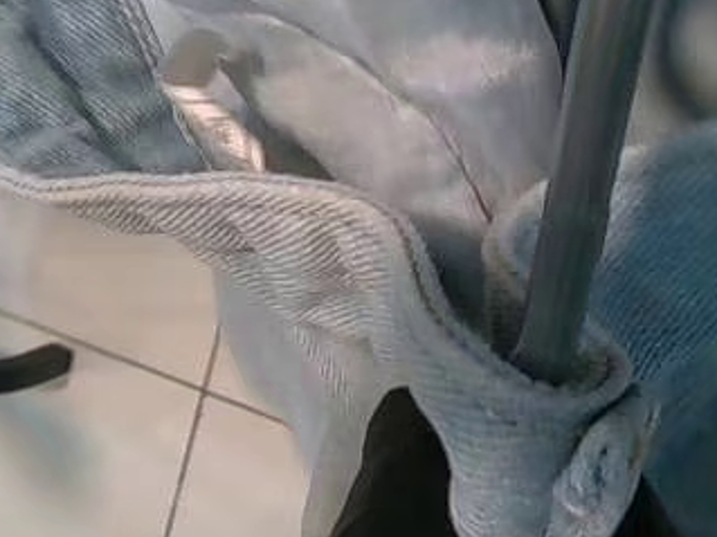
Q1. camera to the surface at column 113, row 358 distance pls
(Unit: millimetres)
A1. 806mm.

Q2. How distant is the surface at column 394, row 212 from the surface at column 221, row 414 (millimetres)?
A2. 737mm or so.

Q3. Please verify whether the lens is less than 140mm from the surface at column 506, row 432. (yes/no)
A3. yes

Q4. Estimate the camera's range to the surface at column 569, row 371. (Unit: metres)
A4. 0.064m from the camera.

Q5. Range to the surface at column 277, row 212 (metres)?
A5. It's roughly 0.088m from the lens.

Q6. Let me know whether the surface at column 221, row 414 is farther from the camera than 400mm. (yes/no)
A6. yes

